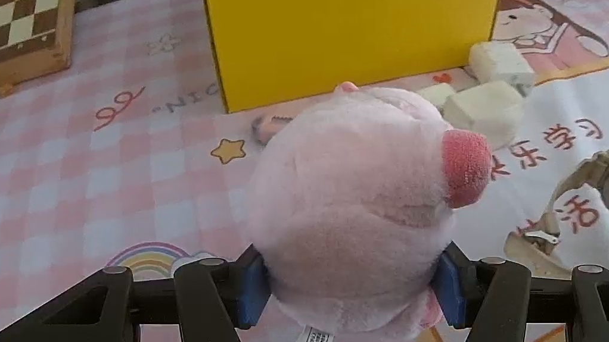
Query: For the plush pig and the cardboard box, which is farther from the camera? Answer in JSON.
Result: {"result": "cardboard box"}
Query: how wide would u say the plush pig is
Use cm. Answer in JSON.
Result: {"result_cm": 5.7}
